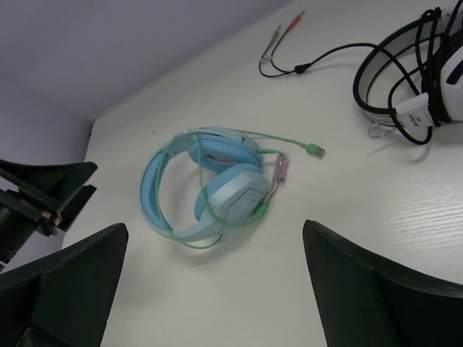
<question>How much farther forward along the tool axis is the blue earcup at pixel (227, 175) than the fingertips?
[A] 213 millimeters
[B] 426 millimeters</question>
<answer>A</answer>
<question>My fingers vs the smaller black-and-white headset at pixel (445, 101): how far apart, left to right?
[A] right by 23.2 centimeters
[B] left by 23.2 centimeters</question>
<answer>A</answer>
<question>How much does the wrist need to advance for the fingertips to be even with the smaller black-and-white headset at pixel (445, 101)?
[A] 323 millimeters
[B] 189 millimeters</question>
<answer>B</answer>
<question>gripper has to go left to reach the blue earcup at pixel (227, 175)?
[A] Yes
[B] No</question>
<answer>B</answer>
